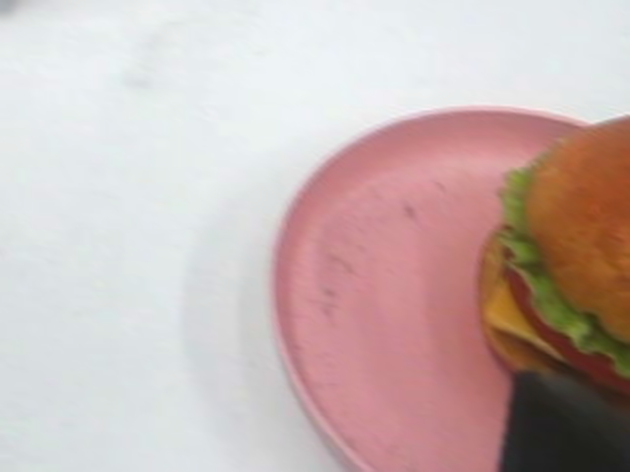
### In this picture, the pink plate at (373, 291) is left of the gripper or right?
Right

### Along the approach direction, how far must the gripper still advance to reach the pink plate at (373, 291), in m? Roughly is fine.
Around 0.26 m

